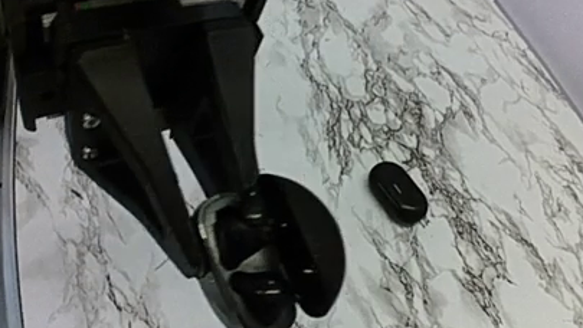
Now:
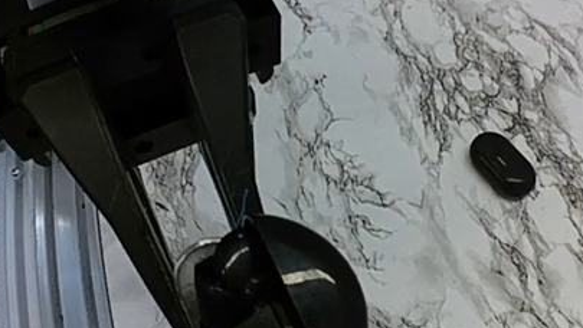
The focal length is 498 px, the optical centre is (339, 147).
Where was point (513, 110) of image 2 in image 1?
[412, 145]
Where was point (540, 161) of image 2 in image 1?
[433, 194]
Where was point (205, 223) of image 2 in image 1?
[118, 216]
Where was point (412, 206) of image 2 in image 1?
hidden
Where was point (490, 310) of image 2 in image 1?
[377, 322]
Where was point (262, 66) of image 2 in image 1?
moved
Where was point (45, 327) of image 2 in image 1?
out of view
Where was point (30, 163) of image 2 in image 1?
out of view
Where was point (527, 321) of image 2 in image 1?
out of view
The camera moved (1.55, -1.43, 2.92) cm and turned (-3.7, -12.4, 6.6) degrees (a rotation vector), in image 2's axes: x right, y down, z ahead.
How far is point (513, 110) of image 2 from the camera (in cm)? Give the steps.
In image 1: (412, 145)
Lens distortion: too large to triangulate
Estimated depth ≈ 46.3 cm
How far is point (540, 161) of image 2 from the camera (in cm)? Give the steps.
In image 1: (433, 194)
Lens distortion: too large to triangulate
Estimated depth ≈ 43.0 cm
